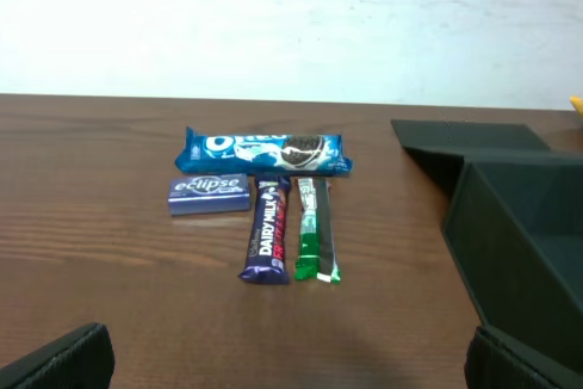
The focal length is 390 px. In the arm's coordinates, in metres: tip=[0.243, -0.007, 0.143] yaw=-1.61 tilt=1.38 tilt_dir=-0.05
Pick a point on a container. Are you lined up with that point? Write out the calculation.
Container: pixel (570, 232)
Going straight down, the gripper lands: below the picture
Gap right in the picture ≈ 0.273 m
Gap up in the picture ≈ 0.219 m
Picture right, in the arm's axes = (cos(yaw), sin(yaw)) = (cos(-1.61), sin(-1.61)) = (-0.039, -0.999)
Picture up, in the arm's axes = (-sin(yaw), cos(yaw)) = (0.999, -0.039)
Move = gap right · picture right + gap up · picture up = 0.273 · (-0.039, -0.999) + 0.219 · (0.999, -0.039) = (0.208, -0.281) m
New position = tip + move = (0.243, -0.007) + (0.208, -0.281) = (0.451, -0.288) m
Distance to move = √(0.208² + (-0.281)²) = 0.350 m
Lined up (within 0.02 m)? 0.350 ≥ 0.02, so no
